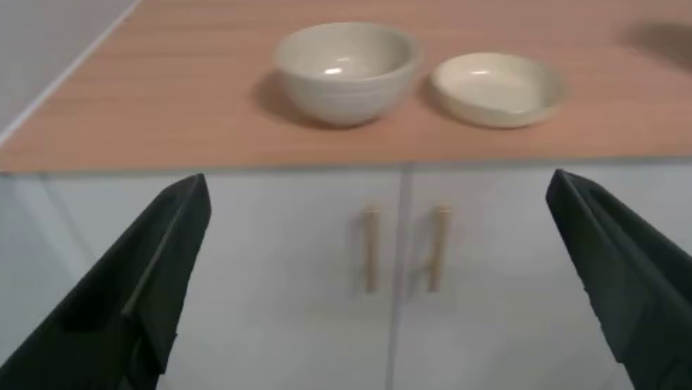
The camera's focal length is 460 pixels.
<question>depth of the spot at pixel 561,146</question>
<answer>43.4 centimeters.</answer>
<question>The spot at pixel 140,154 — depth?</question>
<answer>42.6 centimeters.</answer>
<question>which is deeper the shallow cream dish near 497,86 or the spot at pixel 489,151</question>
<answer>The shallow cream dish near 497,86.</answer>
